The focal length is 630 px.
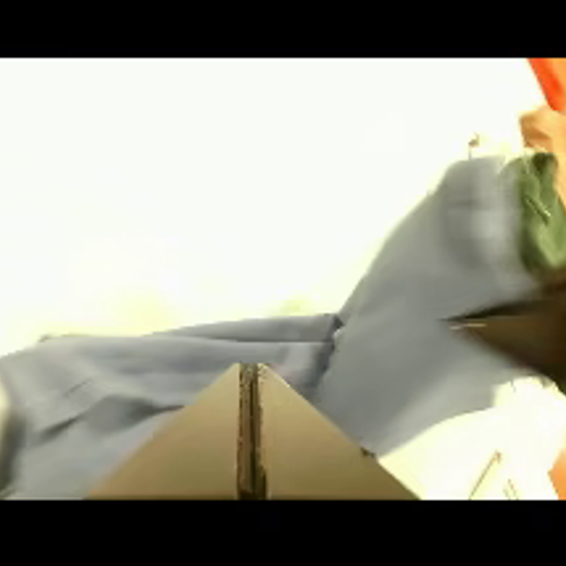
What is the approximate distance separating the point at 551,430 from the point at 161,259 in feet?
2.208

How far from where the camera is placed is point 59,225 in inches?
17.52

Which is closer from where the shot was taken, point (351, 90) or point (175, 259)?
point (175, 259)

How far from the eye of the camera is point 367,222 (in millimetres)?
711

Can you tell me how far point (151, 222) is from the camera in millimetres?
502

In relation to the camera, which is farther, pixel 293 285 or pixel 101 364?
pixel 293 285

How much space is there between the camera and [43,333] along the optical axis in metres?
0.423

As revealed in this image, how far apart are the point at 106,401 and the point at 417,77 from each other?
645mm

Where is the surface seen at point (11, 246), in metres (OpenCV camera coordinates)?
(-0.182, -0.025, 0.418)

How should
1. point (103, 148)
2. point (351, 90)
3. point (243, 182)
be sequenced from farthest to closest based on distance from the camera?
point (351, 90) > point (243, 182) > point (103, 148)

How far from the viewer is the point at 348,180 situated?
703 mm

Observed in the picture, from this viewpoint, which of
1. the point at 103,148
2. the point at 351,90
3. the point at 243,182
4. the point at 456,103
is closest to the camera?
the point at 103,148

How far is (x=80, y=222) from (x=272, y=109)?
259 millimetres

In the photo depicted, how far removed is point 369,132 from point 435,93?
19.9cm

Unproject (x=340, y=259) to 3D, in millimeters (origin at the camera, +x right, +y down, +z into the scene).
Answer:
(60, -25, 665)

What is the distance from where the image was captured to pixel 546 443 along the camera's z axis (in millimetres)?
895

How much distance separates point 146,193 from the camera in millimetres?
504

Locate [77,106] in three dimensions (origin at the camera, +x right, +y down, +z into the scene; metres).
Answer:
(-0.155, -0.133, 0.473)

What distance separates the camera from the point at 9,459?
15.20 inches

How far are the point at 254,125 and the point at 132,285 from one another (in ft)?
0.723

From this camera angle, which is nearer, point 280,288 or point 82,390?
point 82,390

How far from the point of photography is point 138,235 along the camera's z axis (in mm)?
491

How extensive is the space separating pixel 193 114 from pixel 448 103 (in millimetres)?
486
